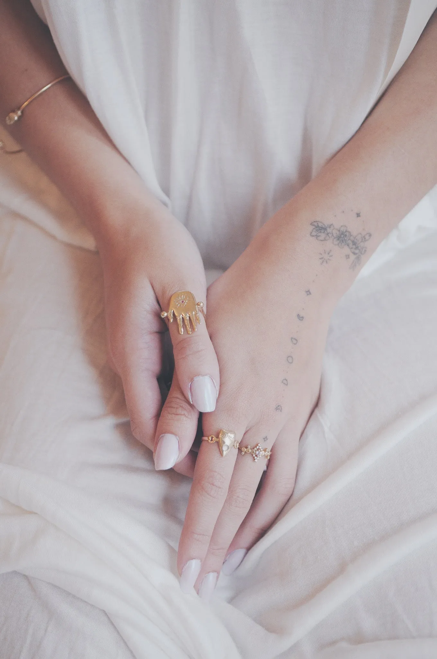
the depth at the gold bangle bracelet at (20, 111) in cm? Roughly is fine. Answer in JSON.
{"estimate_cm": 39}
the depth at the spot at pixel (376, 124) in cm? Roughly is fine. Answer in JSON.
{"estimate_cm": 35}
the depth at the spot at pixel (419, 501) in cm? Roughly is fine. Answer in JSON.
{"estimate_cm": 29}
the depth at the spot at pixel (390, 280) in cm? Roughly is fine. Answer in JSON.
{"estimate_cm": 39}
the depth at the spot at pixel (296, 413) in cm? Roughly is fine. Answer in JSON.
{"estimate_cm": 34}
